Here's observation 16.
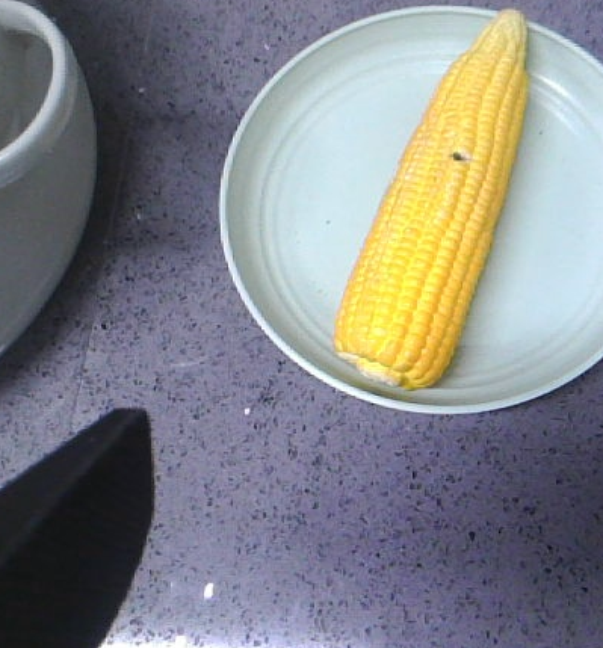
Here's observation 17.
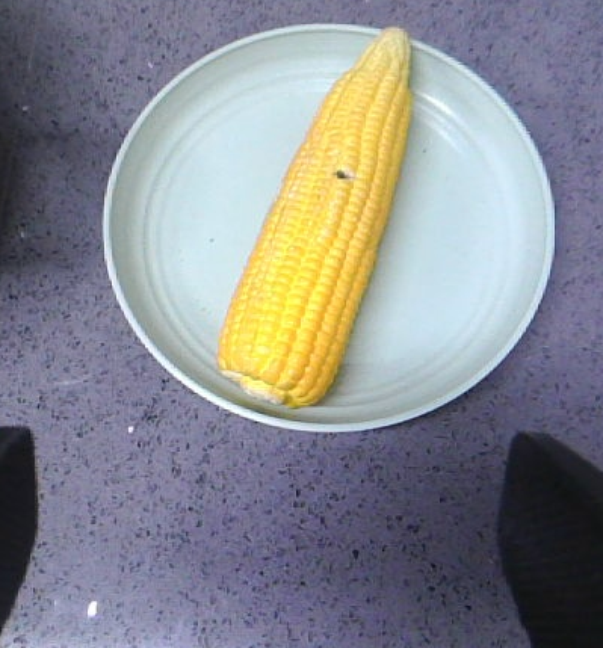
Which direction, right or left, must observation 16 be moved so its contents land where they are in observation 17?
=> left
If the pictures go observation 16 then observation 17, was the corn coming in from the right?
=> yes
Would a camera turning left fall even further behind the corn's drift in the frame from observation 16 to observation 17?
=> no
